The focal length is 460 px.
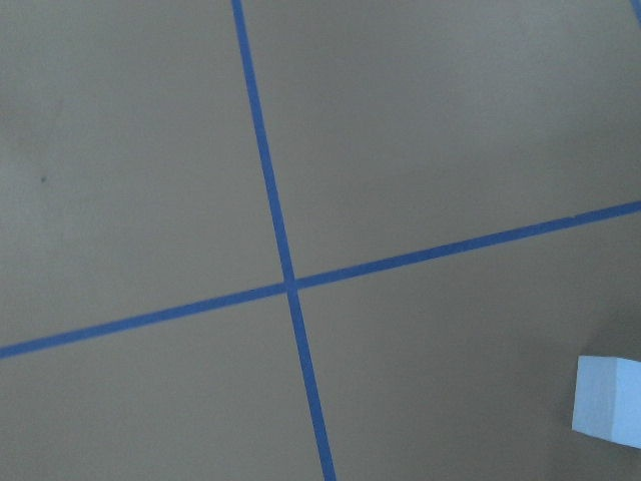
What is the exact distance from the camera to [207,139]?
18.11 inches

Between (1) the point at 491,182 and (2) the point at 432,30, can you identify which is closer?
(1) the point at 491,182

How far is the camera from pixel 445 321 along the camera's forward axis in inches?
16.49

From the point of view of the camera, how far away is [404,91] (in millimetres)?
464

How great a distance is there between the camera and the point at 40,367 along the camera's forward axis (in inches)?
16.56

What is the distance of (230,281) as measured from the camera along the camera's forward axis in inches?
16.99

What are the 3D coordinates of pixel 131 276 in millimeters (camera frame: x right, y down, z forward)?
(-177, 31, 435)

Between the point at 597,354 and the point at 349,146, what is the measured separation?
29.3cm

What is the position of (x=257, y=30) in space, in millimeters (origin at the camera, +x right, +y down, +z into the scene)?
(-65, -220, 481)

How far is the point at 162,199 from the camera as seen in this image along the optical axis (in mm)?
449

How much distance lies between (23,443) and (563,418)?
1.549 feet

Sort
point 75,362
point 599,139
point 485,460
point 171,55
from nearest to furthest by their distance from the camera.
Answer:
point 485,460 → point 75,362 → point 599,139 → point 171,55

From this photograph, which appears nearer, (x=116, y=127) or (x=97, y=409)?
(x=97, y=409)

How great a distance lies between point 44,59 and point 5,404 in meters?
0.34

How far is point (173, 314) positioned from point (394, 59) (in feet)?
1.08

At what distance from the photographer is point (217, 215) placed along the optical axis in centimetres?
44.4

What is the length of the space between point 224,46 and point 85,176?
0.19 metres

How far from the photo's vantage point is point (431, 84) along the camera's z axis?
0.46 meters

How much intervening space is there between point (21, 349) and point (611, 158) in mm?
581

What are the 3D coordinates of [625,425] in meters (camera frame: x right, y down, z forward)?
(0.225, 0.135, 0.341)

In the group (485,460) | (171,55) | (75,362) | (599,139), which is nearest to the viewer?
(485,460)

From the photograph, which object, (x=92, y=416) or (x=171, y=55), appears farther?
(x=171, y=55)

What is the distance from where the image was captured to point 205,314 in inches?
16.78
